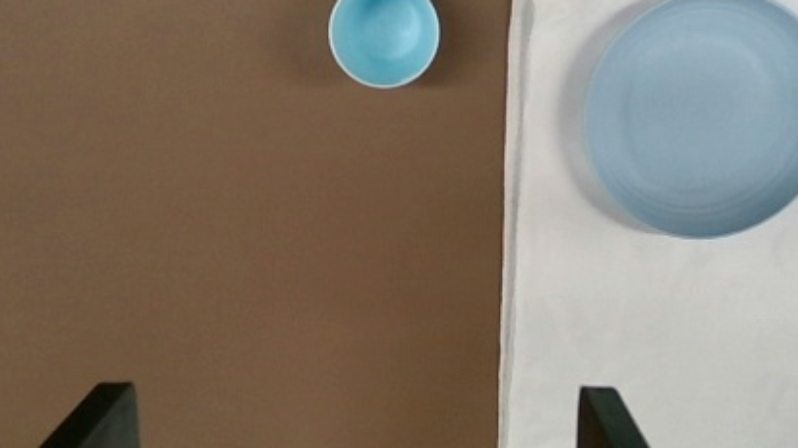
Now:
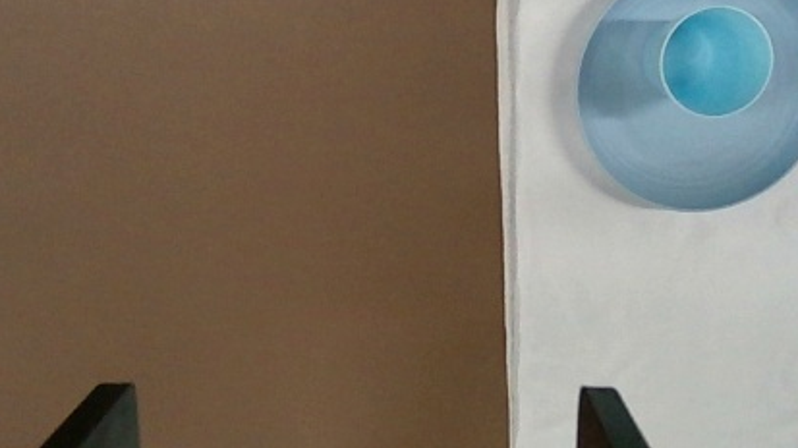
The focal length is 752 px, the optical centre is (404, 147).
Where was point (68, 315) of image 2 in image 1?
[65, 308]
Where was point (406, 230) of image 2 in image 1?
[407, 242]
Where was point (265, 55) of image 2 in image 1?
[277, 60]
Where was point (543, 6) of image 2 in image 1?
[556, 28]
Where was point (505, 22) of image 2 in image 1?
[517, 41]
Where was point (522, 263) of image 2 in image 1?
[520, 280]
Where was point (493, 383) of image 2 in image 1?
[485, 397]
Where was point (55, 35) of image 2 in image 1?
[67, 29]
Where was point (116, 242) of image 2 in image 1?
[118, 238]
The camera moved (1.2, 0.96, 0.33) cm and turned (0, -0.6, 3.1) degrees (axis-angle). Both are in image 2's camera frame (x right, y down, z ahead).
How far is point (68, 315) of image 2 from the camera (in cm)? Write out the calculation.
Same point in image 1: (65, 308)
Lens distortion: small
Corrected for the turn = (65, 308) rotated by (0, 0.6, -3.1) degrees = (84, 325)
Shift in x = 84 - 68 = 16 px
Pixels from centre = 84 - 404 = -320 px
Depth = (focal length · move right - pixels from centre · move ahead) / shift = (752 · 1.2 - (-320) · 0.33) / 16 = (902.4 - (-105.6)) / 16 = 1008 / 16 = 63.0 cm
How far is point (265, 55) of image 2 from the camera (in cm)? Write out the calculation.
Same point in image 1: (277, 60)
Lens distortion: small
Corrected for the turn = (277, 60) rotated by (0, 0.6, -3.1) degrees = (281, 67)
Shift in x = 281 - 265 = 16 px
Pixels from centre = 281 - 404 = -123 px
Depth = (focal length · move right - pixels from centre · move ahead) / shift = (752 · 1.2 - (-123) · 0.33) / 16 = (902.4 - (-40.59)) / 16 = 942.99 / 16 = 58.9 cm
